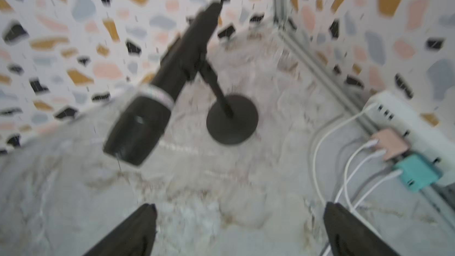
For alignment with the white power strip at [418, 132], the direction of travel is right.
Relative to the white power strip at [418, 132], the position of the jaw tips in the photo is lower.
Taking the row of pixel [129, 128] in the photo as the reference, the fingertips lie below it.
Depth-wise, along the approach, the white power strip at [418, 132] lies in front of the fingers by 0.181 meters.
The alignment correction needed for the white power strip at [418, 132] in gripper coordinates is 0.274 meters to the right and 0.072 meters down.
